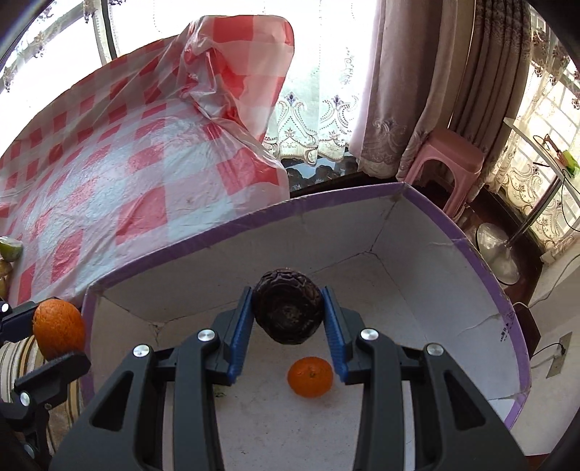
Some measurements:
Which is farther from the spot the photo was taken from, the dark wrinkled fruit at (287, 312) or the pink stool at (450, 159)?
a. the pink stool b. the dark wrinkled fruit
a
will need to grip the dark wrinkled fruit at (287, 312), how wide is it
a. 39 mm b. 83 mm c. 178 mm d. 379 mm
a
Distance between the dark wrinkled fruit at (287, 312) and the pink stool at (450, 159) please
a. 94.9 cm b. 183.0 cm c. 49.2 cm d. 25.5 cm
a
